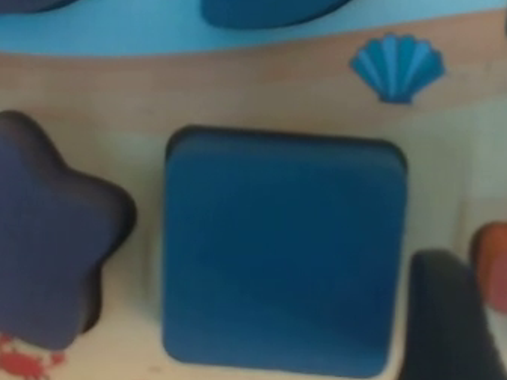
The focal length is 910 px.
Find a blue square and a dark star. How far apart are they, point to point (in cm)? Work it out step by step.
Blue square: pixel (284, 223), depth ≈ 12.6 cm
Dark star: pixel (3, 232), depth ≈ 12.9 cm
Difference across the image ≈ 4.0 cm
Depth difference = 12.9 - 12.6 = 0.3 cm
Total distance = sqrt(difference across the image^2 + depth difference^2) = sqrt(4.0^2 + 0.3^2) = 4.0 cm
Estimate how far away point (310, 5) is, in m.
0.119
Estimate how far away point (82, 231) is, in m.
0.128
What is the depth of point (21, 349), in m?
0.142
